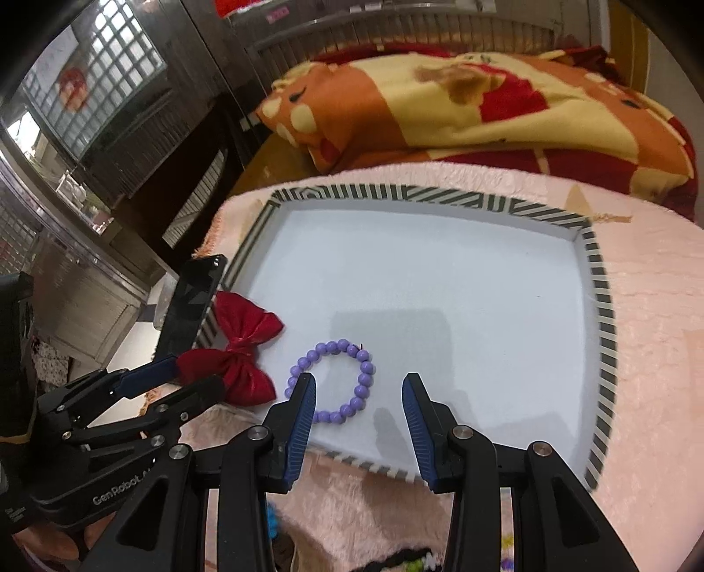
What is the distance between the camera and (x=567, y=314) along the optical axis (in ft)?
0.570

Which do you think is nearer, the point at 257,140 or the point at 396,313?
the point at 396,313

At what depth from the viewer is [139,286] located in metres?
1.558

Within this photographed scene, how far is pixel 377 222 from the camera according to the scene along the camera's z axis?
10.19 inches

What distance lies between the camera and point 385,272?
0.233 m

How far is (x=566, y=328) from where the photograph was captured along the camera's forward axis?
170mm

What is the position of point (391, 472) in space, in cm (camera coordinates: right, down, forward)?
(2.1, 9.4, 13.8)

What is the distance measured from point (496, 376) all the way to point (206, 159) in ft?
1.853

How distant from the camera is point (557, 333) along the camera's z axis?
6.72 inches

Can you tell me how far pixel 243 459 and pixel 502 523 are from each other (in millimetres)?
183

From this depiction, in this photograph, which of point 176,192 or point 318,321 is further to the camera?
point 176,192

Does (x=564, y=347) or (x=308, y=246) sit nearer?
(x=564, y=347)

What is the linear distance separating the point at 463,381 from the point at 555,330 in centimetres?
9.0

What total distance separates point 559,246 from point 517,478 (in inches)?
9.01

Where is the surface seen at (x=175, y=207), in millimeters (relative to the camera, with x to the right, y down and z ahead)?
(-297, -173, 353)

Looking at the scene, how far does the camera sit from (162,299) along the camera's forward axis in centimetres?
71.3

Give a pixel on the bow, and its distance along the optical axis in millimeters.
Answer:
(237, 357), 208 millimeters

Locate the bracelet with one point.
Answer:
(367, 378)

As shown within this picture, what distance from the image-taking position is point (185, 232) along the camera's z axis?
0.394 meters
